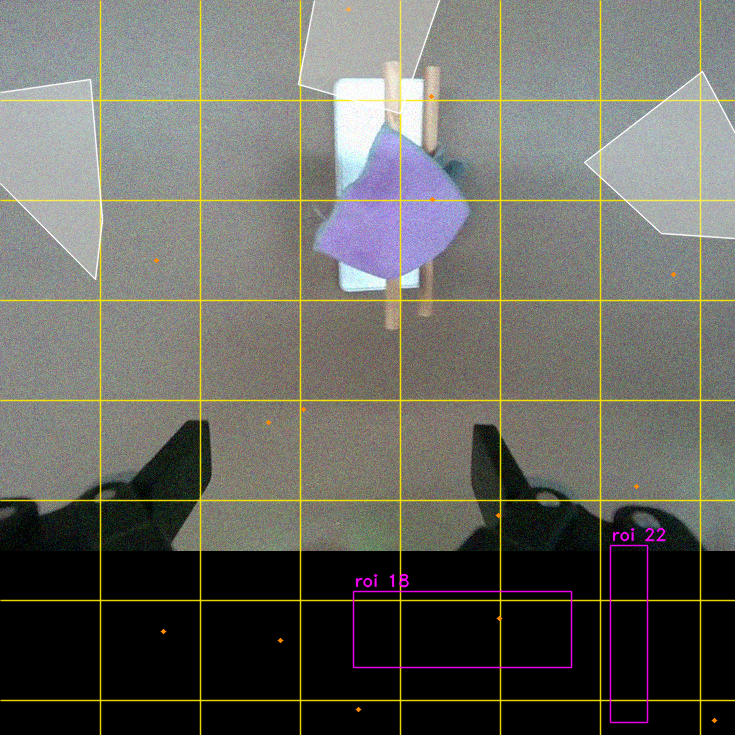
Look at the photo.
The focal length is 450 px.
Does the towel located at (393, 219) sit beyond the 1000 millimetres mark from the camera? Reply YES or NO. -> NO
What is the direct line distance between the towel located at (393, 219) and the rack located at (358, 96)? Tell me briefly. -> 172 millimetres
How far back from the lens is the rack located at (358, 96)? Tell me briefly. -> 482 millimetres from the camera.
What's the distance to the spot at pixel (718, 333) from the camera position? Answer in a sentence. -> That's 683 millimetres.
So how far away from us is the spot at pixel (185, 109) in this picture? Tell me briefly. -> 462 millimetres.
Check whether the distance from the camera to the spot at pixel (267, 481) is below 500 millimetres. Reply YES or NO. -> NO
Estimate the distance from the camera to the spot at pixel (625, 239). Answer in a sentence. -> I'd say 602 millimetres.
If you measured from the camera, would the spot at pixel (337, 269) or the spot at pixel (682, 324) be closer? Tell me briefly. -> Should be the spot at pixel (337, 269).
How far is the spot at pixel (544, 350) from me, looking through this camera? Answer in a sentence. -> The depth is 634 millimetres.
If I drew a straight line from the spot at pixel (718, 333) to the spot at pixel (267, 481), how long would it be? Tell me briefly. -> Straight line: 715 millimetres.
